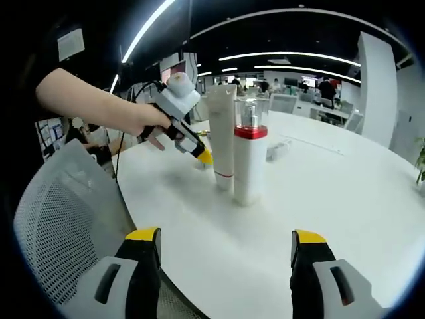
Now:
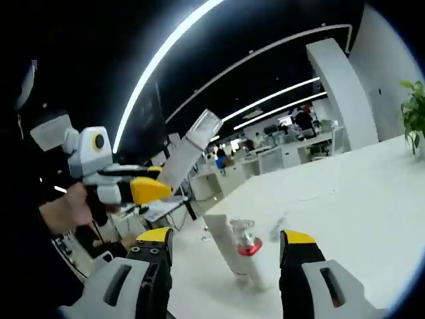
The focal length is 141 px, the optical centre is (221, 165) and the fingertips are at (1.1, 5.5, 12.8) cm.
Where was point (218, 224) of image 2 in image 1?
[222, 99]
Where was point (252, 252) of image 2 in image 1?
[253, 133]
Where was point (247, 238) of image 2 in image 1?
[252, 118]
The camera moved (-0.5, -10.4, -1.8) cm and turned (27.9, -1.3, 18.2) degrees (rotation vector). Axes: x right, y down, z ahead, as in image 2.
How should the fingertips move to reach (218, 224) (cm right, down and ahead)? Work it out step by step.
Same point in image 1: (222, 99)
Lens distortion: too large to triangulate
Estimated depth ≈ 23.9 cm
Right of the camera ≈ -0.4 cm
Down from the camera ≈ 10.7 cm
Offset = (right, down, depth) - fingertips = (-0.4, 10.7, 23.9) - (1.1, 5.5, 12.8) = (-1.5, 5.2, 11.1) cm
Between the fingers? no
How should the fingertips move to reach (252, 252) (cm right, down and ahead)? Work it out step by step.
Same point in image 1: (253, 133)
Lens distortion: too large to triangulate
Estimated depth ≈ 18.9 cm
Right of the camera ≈ 4.9 cm
Down from the camera ≈ 13.7 cm
Offset = (right, down, depth) - fingertips = (4.9, 13.7, 18.9) - (1.1, 5.5, 12.8) = (3.8, 8.2, 6.1) cm
Between the fingers? no
